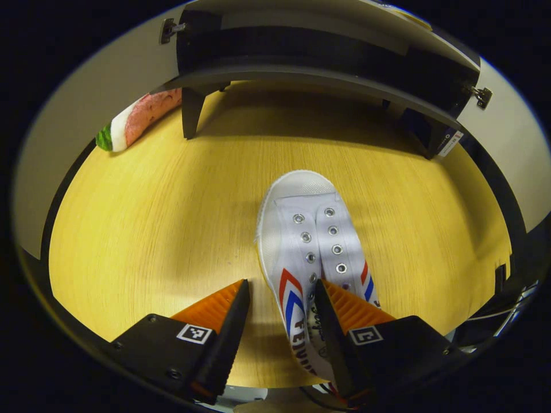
Input: Estimate how far the spot at pixel <170, 326> lies from the spot at pixel <325, 281> in the physical scene. A rough figure will do.
Output: 0.12 meters
Input: What distance is the spot at pixel <228, 299> from the camera at? A rough figure will do.
Output: 0.11 meters
Input: Is it the case that the spot at pixel <183, 295> lies farther from the camera than the spot at pixel <142, 133>? True or false?
Output: False
Input: Based on this photo, what's the distance between the spot at pixel <308, 155> and the spot at pixel <331, 144>? A rough figure will do.
Output: 0.05 meters
Input: Find the depth of the spot at pixel <331, 144>. A rough figure will do.
Output: 0.25 meters
